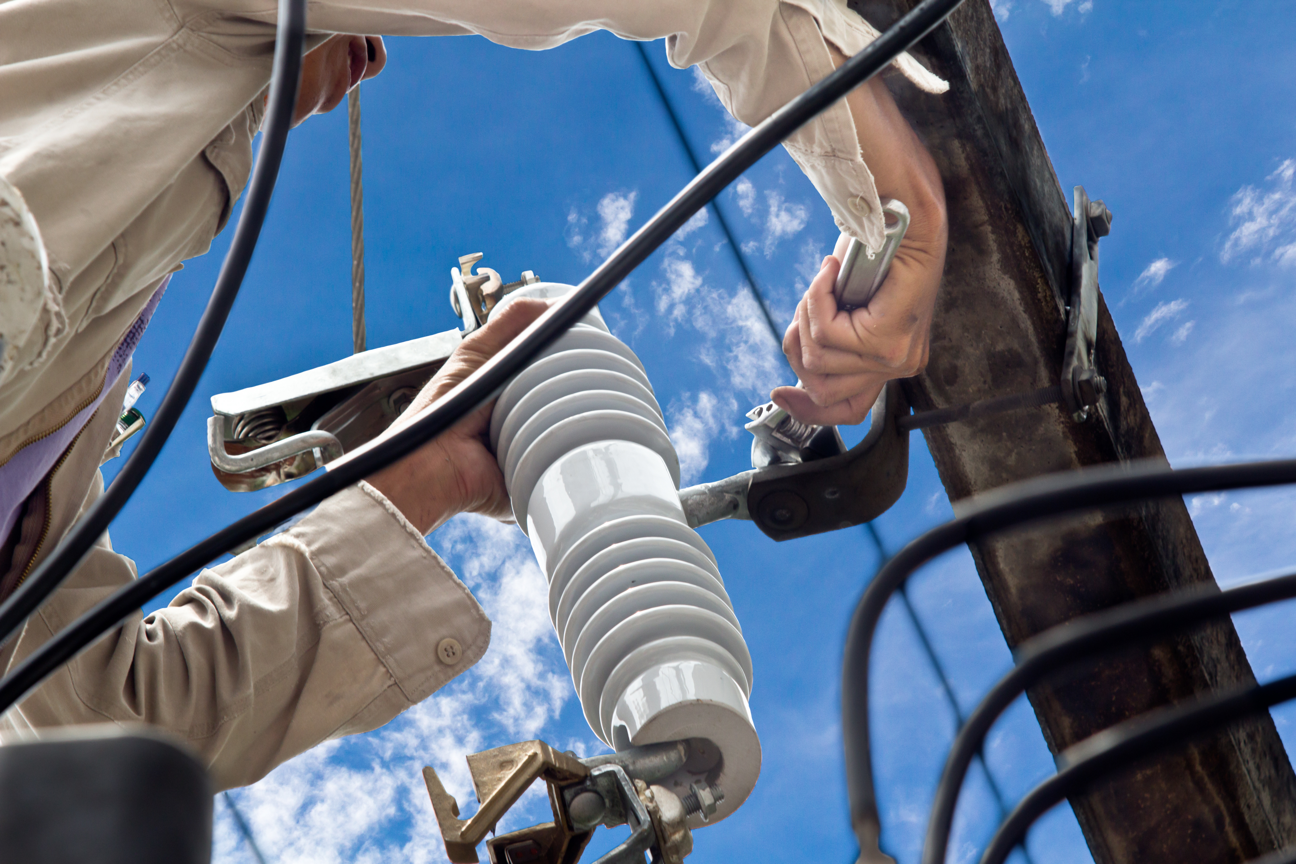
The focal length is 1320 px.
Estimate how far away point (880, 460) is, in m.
1.03
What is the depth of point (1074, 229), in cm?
106.4
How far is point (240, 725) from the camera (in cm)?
72.8
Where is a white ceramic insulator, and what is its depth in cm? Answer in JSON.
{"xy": [626, 558], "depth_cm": 72.7}
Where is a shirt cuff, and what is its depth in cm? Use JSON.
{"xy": [394, 590], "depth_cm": 73.8}
